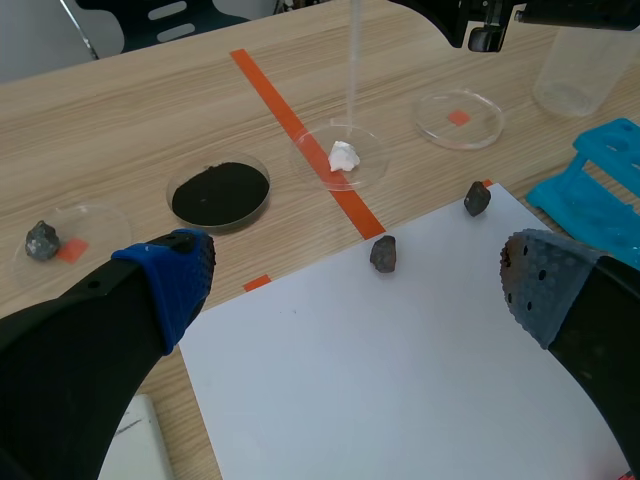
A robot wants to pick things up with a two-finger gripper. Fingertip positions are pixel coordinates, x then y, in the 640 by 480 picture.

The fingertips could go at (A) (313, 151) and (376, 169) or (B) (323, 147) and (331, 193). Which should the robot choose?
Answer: A

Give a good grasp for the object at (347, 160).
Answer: [[318, 158], [369, 161]]

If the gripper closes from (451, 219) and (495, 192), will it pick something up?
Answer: Yes

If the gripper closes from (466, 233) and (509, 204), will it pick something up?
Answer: No

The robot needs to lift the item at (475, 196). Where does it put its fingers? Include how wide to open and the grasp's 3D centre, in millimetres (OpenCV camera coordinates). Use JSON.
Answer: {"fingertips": [[451, 221], [494, 190]], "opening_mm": 57, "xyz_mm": [128, -35, 334]}

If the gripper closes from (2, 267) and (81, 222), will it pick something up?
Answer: Yes

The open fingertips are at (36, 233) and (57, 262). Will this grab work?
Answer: Yes

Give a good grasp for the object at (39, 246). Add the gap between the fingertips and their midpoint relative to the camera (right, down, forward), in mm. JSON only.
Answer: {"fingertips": [[38, 278], [55, 216]], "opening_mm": 60, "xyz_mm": [-219, -1, 308]}

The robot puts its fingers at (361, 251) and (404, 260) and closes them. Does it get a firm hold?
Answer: Yes

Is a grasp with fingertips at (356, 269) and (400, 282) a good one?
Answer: No

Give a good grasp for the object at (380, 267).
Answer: [[356, 256], [407, 261]]

